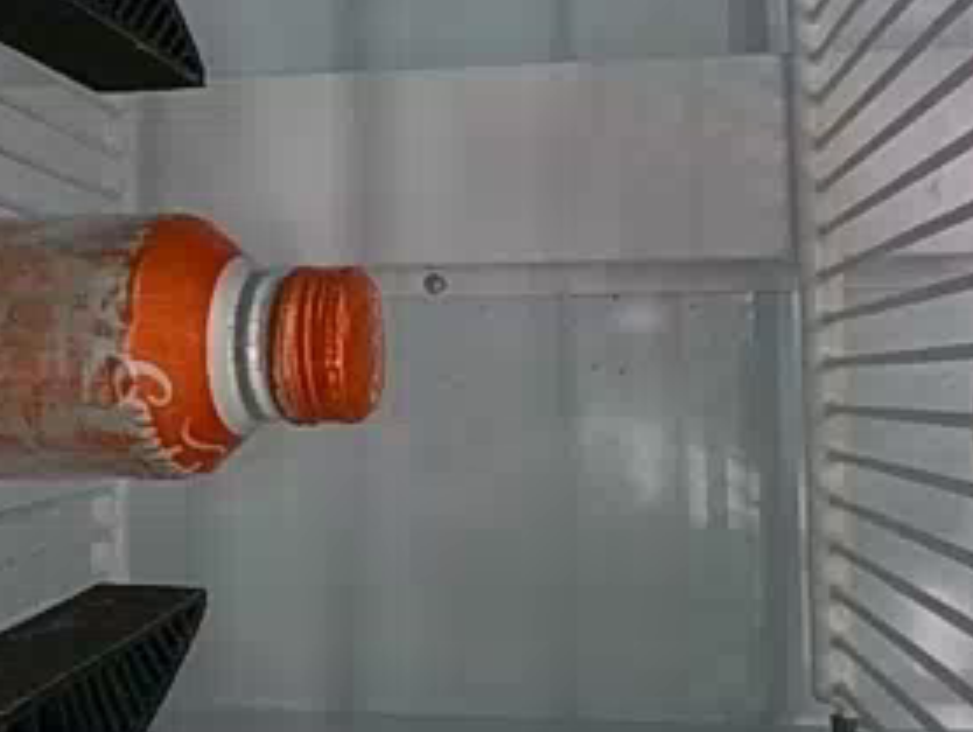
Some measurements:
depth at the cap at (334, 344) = 16.5cm
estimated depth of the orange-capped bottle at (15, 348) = 15.6cm
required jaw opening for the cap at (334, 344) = 2.6cm
